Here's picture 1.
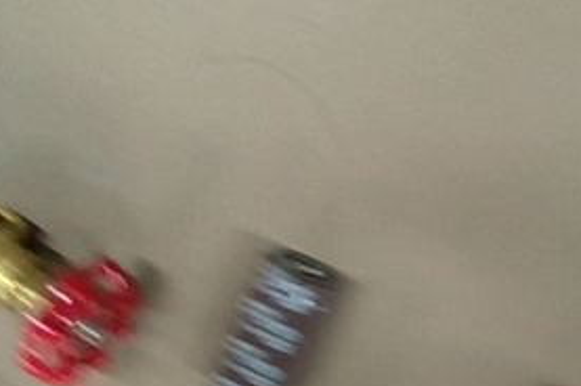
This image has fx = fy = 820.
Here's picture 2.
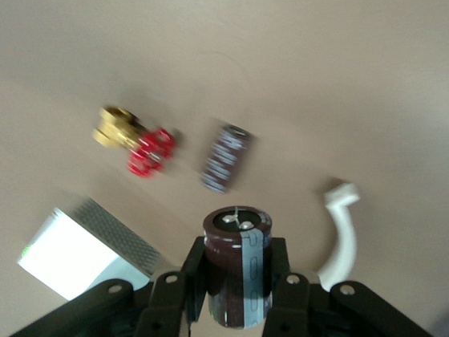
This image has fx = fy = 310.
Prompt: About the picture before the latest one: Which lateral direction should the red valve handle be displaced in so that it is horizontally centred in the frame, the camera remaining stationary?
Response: right

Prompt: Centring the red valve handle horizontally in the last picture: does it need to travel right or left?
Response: right

